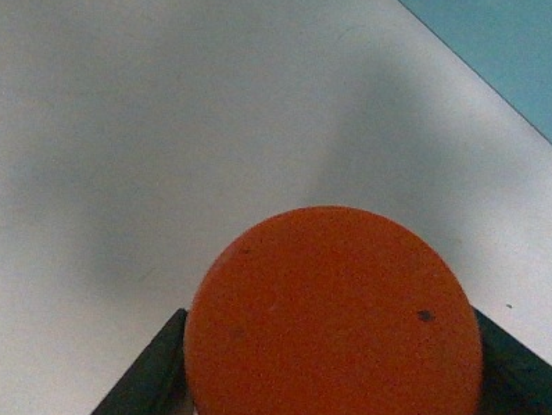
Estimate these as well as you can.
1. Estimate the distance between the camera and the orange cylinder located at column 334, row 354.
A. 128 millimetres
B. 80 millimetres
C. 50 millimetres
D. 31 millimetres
B. 80 millimetres
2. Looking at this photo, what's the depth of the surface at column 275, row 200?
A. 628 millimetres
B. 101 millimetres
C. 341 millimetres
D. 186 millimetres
D. 186 millimetres
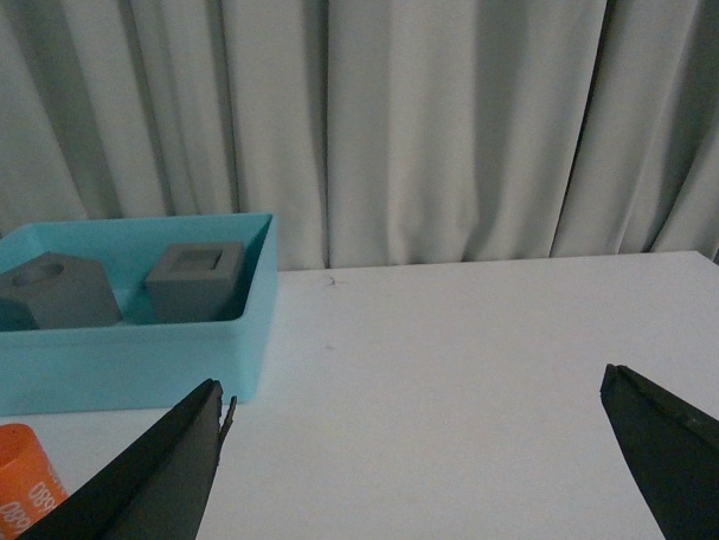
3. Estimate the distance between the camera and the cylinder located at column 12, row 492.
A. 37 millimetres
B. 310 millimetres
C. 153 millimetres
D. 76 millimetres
B. 310 millimetres
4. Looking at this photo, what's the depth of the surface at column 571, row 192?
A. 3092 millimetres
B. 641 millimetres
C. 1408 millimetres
B. 641 millimetres
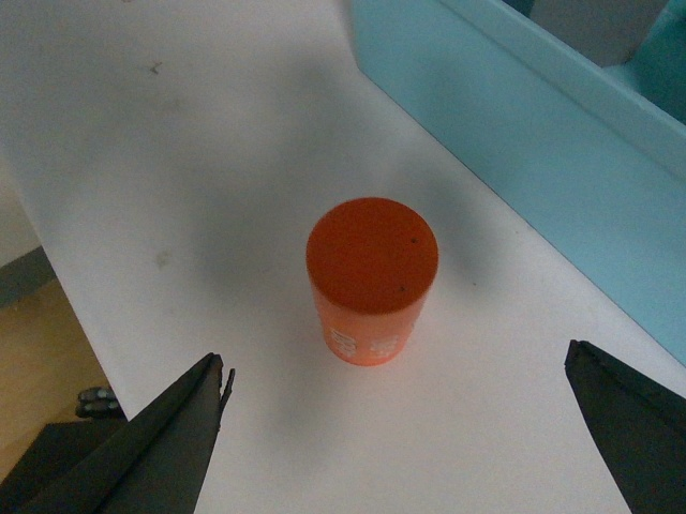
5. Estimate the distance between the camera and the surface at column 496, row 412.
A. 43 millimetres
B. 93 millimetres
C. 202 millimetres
C. 202 millimetres
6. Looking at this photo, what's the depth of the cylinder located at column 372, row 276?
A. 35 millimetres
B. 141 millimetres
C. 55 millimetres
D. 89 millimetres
B. 141 millimetres
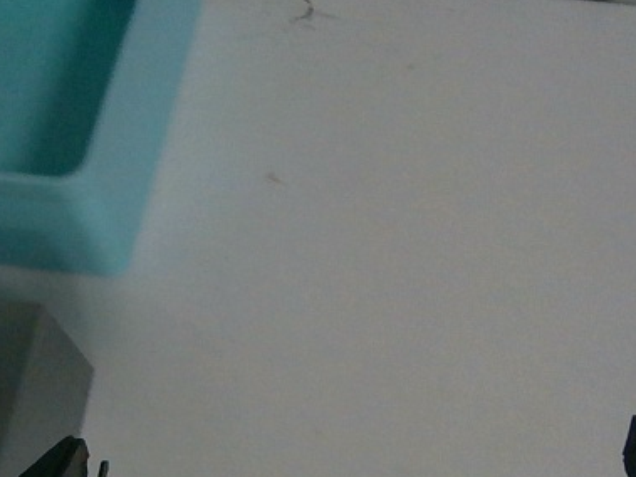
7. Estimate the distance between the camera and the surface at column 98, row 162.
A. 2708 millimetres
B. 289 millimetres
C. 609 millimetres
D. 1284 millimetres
B. 289 millimetres
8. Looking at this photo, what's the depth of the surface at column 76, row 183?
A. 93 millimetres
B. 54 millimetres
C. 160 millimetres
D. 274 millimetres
D. 274 millimetres
